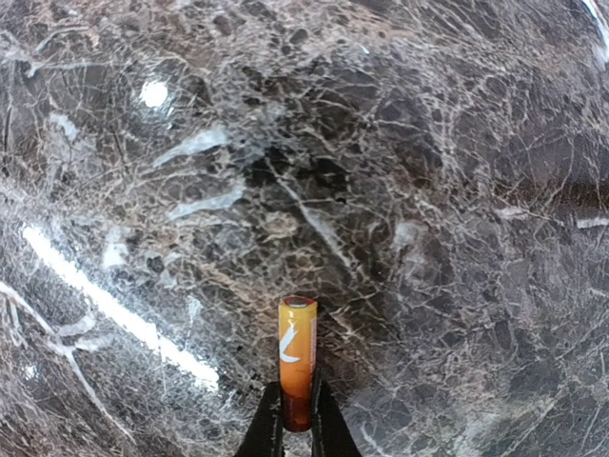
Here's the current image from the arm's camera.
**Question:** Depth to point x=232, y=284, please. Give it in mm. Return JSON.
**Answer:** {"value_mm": 91}

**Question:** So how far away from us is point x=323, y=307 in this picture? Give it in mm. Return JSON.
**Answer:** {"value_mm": 92}

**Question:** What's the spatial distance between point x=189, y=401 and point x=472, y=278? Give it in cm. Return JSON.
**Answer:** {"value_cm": 10.1}

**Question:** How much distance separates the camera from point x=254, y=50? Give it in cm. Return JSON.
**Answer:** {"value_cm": 8.3}

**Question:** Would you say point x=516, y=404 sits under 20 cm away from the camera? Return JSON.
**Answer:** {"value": true}

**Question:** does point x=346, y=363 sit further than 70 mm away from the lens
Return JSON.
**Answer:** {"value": true}

